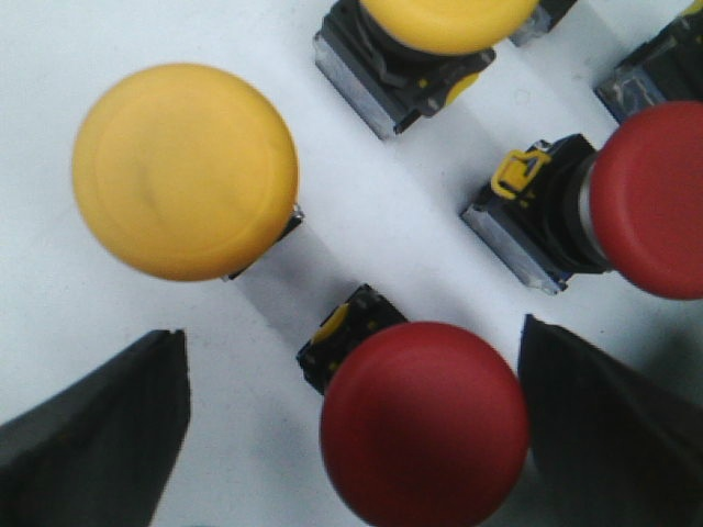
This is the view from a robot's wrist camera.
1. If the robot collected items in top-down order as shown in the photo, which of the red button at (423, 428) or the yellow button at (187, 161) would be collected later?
the red button
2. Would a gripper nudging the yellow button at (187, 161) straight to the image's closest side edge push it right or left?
left
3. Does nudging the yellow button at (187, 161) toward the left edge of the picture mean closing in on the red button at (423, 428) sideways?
no
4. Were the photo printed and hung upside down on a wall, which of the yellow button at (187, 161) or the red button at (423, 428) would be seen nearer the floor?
the yellow button
